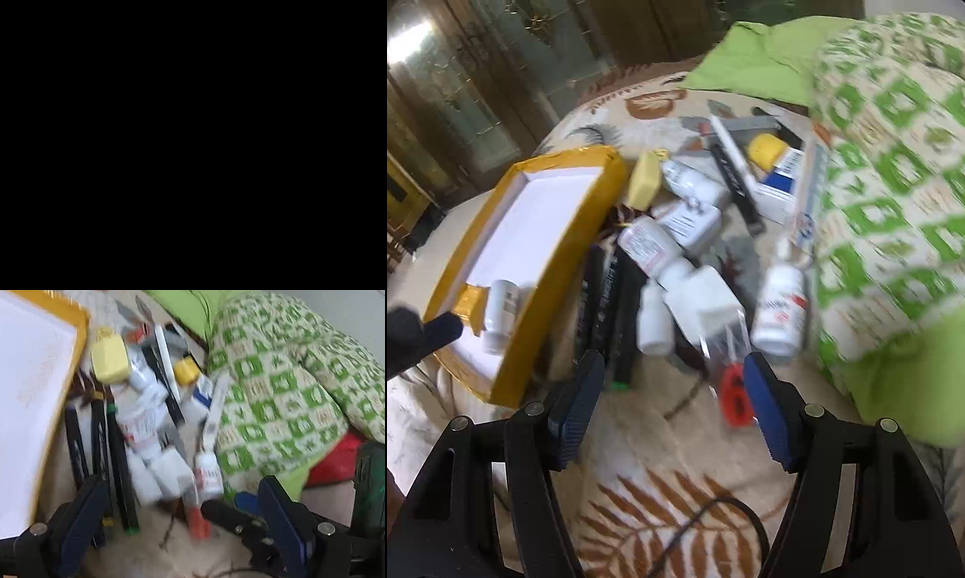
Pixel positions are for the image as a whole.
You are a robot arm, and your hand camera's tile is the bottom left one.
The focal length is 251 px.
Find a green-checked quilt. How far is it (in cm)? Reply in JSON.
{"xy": [299, 396], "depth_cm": 37.1}
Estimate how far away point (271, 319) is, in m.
0.531
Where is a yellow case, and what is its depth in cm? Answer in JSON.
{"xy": [110, 358], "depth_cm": 29.8}
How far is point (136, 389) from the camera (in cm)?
33.5
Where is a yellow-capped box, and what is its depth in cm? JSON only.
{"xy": [189, 376], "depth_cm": 39.1}
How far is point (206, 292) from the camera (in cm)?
55.6
